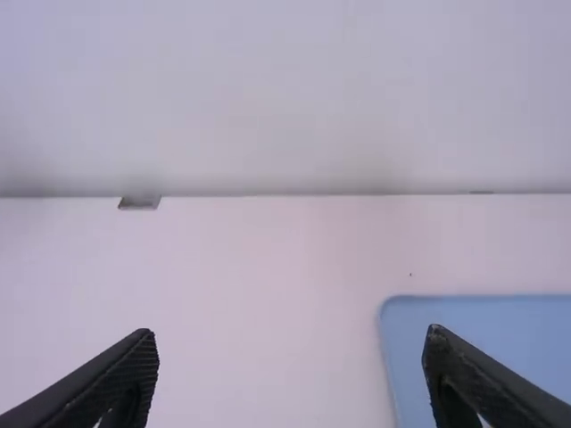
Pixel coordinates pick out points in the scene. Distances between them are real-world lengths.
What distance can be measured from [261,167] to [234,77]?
0.152 m

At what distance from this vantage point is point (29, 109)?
500mm

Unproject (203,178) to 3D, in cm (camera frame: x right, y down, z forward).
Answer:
(-13.9, -6.6, 58.9)

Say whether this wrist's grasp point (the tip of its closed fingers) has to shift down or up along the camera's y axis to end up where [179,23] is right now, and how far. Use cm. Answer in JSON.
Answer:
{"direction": "up", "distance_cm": 27.1}

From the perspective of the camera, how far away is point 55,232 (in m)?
0.527

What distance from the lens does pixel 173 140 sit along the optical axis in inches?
21.15

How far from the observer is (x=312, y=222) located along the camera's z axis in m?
0.539

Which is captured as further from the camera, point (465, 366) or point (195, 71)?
point (195, 71)

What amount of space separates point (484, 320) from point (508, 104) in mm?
305

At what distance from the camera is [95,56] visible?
448 millimetres

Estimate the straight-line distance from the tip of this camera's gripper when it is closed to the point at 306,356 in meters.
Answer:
0.320

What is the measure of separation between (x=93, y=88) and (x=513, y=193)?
68.8 centimetres

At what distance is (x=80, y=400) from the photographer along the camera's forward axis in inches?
2.44

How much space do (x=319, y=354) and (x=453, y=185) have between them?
0.386m

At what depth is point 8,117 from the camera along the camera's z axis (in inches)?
20.03

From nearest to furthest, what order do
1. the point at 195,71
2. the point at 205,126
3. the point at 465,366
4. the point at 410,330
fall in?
the point at 465,366
the point at 410,330
the point at 195,71
the point at 205,126

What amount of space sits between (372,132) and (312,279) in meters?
0.239

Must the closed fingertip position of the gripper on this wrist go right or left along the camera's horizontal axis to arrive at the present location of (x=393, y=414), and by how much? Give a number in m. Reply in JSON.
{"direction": "right", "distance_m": 0.106}

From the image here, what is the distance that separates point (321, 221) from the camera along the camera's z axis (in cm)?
54.1

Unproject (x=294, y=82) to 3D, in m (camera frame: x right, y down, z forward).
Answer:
(0.011, -0.184, 0.474)

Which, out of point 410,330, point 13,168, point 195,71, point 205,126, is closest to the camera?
point 410,330

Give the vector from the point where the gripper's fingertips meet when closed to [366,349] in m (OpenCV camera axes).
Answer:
(0.090, 0.114, 0.301)

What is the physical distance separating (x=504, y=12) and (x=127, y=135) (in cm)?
52.9

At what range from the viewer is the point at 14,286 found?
0.457 meters

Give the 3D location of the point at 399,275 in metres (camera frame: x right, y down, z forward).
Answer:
(0.151, 0.077, 0.468)

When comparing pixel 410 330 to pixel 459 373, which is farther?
pixel 410 330

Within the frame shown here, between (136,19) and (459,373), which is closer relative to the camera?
(459,373)
